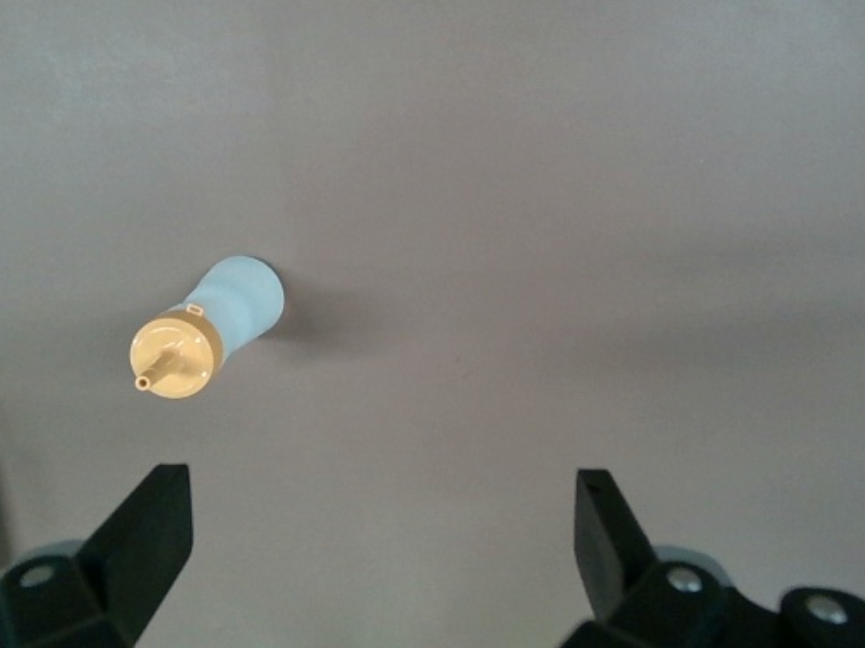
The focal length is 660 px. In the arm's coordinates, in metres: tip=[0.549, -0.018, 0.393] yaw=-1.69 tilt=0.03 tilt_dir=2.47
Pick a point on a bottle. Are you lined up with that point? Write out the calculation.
Bottle: at (177, 351)
Spot straight below the gripper: (422, 247)
Offset right in the image ≈ -0.148 m
Offset up in the image ≈ -0.041 m
Image right, in the arm's axes = (cos(yaw), sin(yaw)) = (cos(-1.69), sin(-1.69)) = (-0.119, -0.993)
Image up, in the arm's axes = (-sin(yaw), cos(yaw)) = (0.993, -0.119)
Move = offset right × image right + offset up × image up = -0.148 × (-0.119, -0.993) + (-0.041) × (0.993, -0.119) = (-0.023, 0.152) m
Target = tip + move = (0.549, -0.018) + (-0.023, 0.152) = (0.526, 0.134) m
Distance to move = √((-0.023)² + 0.152²) = 0.154 m
Lined up (within 0.02 m)? 0.154 ≥ 0.02, so no
